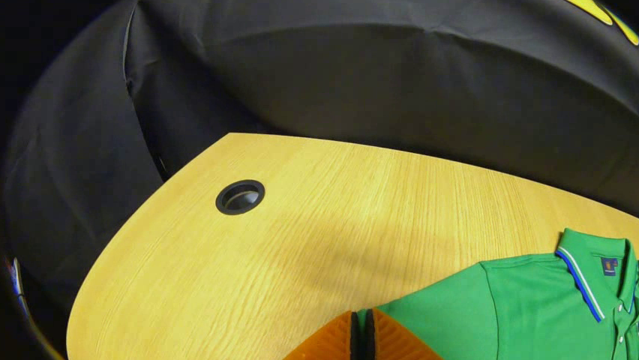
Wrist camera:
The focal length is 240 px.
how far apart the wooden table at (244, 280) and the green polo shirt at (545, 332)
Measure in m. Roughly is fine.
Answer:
roughly 0.23 meters
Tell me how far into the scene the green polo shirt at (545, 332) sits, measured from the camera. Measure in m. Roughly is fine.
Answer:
roughly 0.07 meters
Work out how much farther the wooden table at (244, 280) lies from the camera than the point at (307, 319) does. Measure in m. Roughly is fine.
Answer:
roughly 0.03 meters
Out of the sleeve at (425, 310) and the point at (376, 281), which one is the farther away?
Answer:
the point at (376, 281)
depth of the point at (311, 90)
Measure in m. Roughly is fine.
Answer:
roughly 0.29 meters
